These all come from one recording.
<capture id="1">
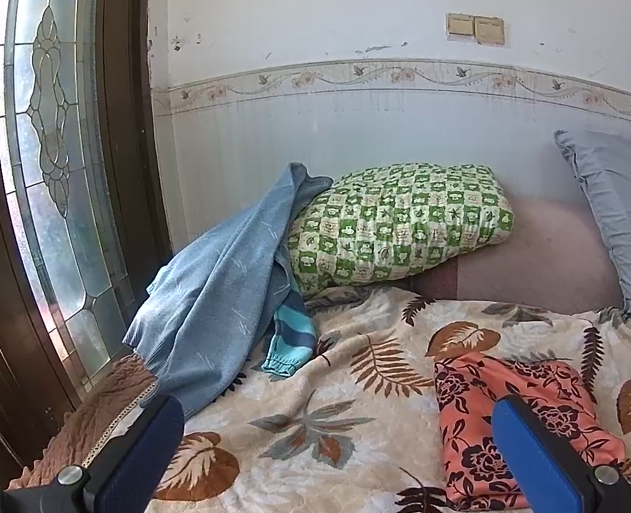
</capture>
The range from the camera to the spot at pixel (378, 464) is 39.1 centimetres.
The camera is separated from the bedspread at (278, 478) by 37.9 centimetres.
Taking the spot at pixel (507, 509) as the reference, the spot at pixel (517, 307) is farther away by 40.4 centimetres.
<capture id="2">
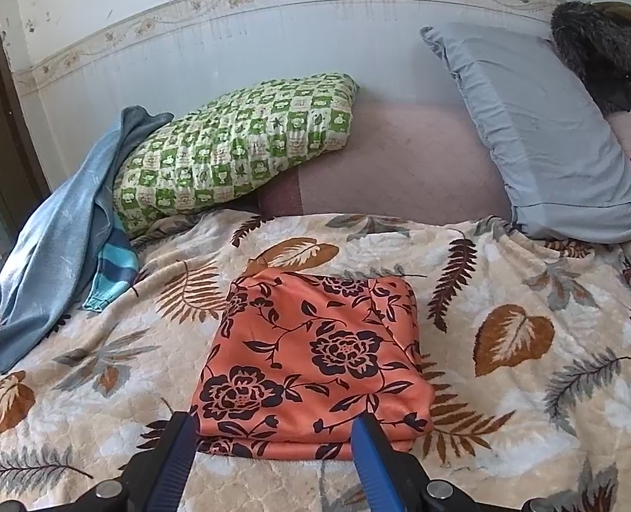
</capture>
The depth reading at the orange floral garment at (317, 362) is 36.4 centimetres.
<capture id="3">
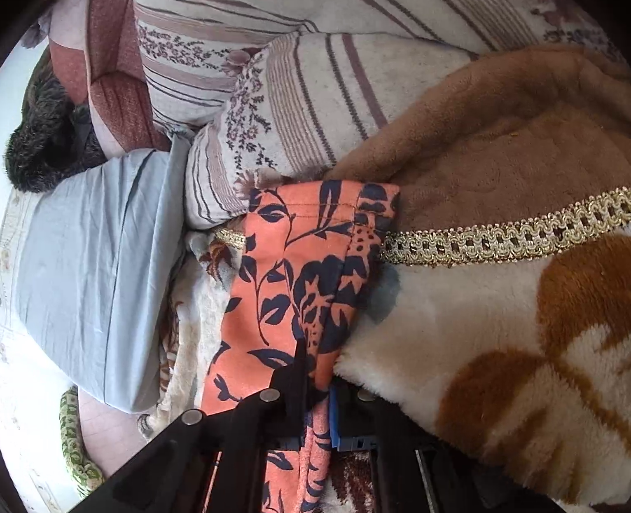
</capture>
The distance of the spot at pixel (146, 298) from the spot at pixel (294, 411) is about 22.2 centimetres.
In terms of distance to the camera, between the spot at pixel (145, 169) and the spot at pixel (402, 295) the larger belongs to the spot at pixel (145, 169).
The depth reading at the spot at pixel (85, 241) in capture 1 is 88.6 centimetres.
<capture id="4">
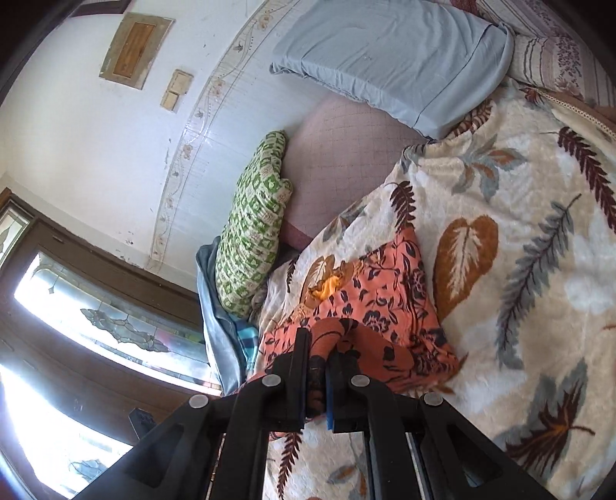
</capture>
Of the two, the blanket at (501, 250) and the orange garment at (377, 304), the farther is the orange garment.
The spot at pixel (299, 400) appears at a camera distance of 7.0 centimetres.
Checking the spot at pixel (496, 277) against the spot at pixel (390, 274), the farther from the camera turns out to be the spot at pixel (390, 274).
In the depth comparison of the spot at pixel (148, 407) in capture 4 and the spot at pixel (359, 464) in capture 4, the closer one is the spot at pixel (359, 464) in capture 4.
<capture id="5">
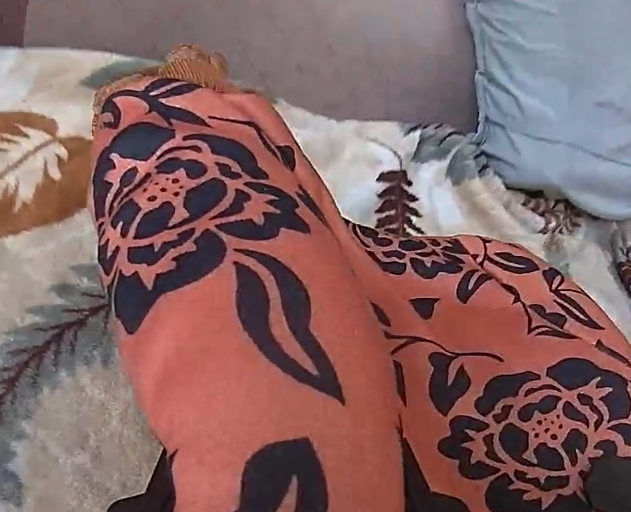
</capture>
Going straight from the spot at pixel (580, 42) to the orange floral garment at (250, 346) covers 51.5 centimetres.
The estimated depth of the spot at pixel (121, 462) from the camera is 20.7 centimetres.
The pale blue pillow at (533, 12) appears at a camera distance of 43.9 centimetres.
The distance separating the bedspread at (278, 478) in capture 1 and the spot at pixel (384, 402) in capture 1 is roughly 20.4 centimetres.
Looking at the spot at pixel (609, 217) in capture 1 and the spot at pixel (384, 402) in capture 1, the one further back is the spot at pixel (609, 217) in capture 1.
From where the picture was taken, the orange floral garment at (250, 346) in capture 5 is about 10.2 centimetres away.
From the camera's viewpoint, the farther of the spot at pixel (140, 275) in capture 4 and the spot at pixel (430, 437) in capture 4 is the spot at pixel (140, 275) in capture 4.
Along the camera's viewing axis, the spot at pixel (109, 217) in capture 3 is 22.0 centimetres out.
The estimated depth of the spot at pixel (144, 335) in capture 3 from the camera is 20.9 centimetres.
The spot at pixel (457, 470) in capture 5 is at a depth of 14.6 centimetres.
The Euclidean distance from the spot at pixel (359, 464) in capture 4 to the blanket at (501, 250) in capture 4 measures 36.6 centimetres.
